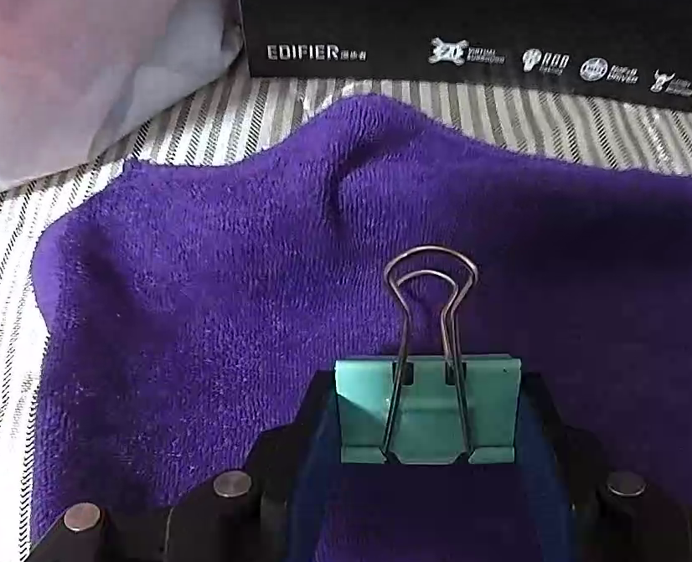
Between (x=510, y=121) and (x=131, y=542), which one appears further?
(x=510, y=121)

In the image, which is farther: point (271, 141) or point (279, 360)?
point (271, 141)

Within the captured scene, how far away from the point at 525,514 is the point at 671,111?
193 millimetres

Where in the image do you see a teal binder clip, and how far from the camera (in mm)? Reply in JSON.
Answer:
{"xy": [426, 414], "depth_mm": 109}

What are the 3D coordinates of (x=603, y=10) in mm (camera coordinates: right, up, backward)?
(93, 102, -155)

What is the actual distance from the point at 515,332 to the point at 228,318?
8.1 cm

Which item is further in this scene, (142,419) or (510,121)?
(510,121)

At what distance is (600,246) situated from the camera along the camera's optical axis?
140mm

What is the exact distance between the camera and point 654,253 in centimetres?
14.2

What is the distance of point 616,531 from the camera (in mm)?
62

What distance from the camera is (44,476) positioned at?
10.1 cm

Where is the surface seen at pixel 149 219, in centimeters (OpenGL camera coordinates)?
(-5.3, 1.6, -13.0)

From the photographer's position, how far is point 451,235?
0.136 meters

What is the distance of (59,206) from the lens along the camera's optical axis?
0.177 m

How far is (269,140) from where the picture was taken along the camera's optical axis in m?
0.187

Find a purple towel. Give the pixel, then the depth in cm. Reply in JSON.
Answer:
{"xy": [602, 260], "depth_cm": 14.3}

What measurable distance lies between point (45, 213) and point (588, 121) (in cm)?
22.4

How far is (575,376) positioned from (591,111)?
0.122 metres

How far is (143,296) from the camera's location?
0.133 meters
